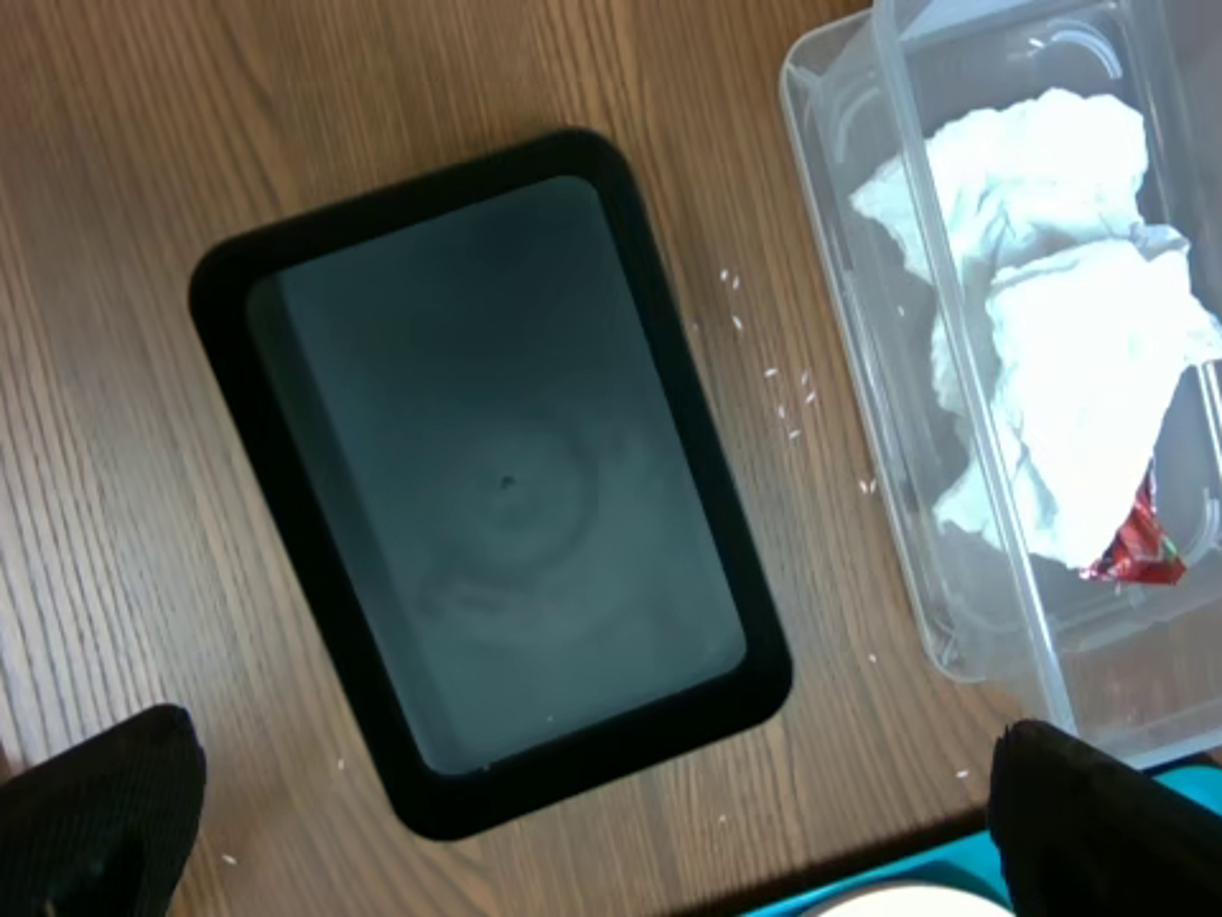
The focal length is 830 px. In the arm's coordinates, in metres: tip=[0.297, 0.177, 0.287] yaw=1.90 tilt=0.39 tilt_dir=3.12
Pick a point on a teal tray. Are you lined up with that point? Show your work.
Teal tray: pixel (958, 864)
Going straight down, the gripper lands at: (508, 475)
Error right in the image ≈ 0.234 m
Error up in the image ≈ -0.204 m
Image right, in the arm's axes = (cos(yaw), sin(yaw)) = (cos(1.90), sin(1.90)) = (-0.323, 0.946)
Image up, in the arm's axes = (-sin(yaw), cos(yaw)) = (-0.946, -0.323)
Move = error right · image right + error up · image up = 0.234 · (-0.323, 0.946) + (-0.204) · (-0.946, -0.323) = (0.117, 0.287) m
Target = tip + move = (0.297, 0.177) + (0.117, 0.287) = (0.414, 0.464) m
Distance to move = √(0.117² + 0.287²) = 0.310 m
Lined up (within 0.02 m)? 0.310 ≥ 0.02, so no
